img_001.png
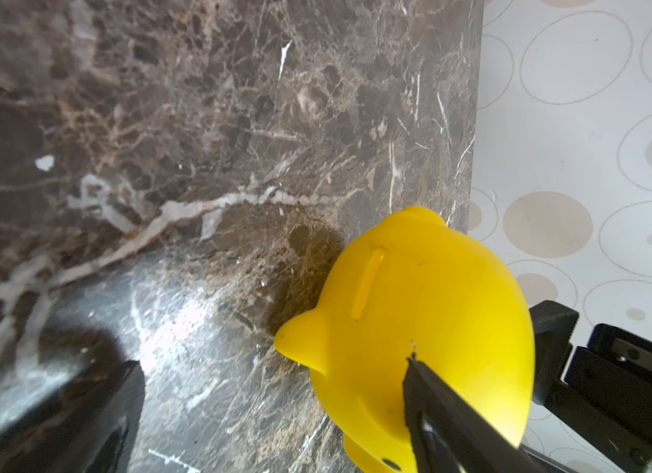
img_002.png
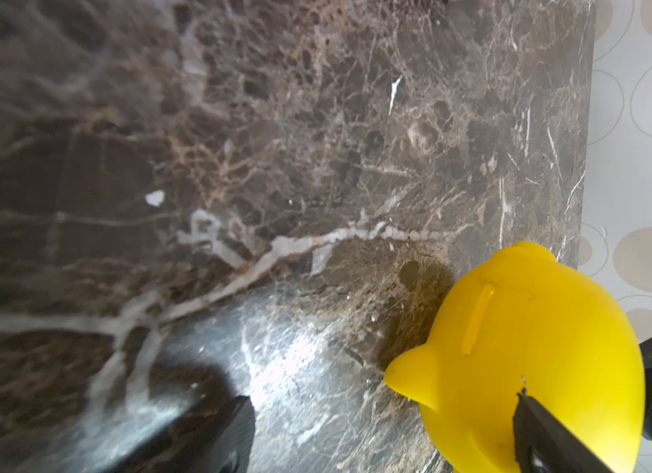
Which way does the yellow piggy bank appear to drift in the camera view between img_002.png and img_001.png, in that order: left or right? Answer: left
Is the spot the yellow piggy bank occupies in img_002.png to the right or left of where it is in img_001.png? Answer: right
